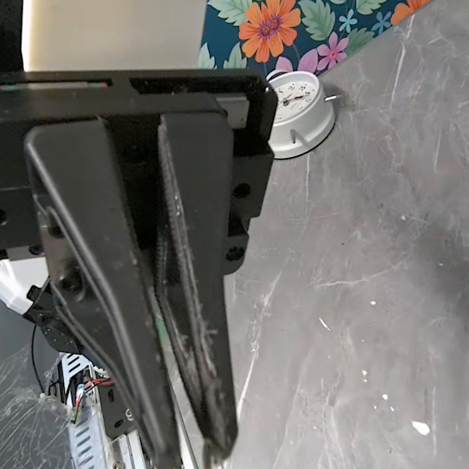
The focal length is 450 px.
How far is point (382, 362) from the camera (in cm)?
40.9
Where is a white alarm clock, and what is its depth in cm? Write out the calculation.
Location: (303, 112)
Opposite edges: (301, 71), (302, 154)
Apparent size = √((302 - 301)² + (154 - 71)²) = 83 px
True size ≈ 11.2 cm
Depth = focal length × true size / apparent size = 450 × 11.2 / 83 = 60.7 cm
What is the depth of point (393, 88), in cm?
61.2
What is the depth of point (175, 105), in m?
0.128
